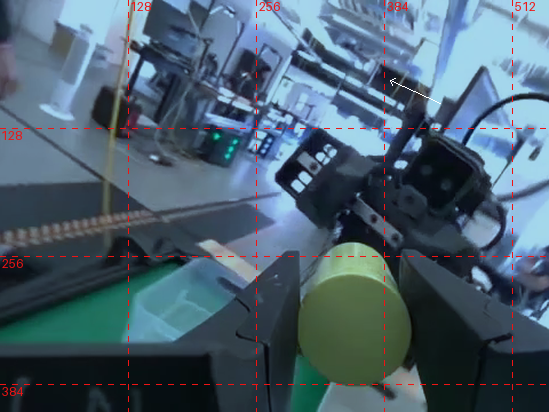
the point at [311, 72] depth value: 16.5 feet
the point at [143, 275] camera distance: 2.1 feet
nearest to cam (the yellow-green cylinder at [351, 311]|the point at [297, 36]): The yellow-green cylinder at [351, 311]
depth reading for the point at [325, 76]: 16.4 feet
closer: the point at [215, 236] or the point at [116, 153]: The point at [215, 236]
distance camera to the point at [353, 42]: 16.0 feet
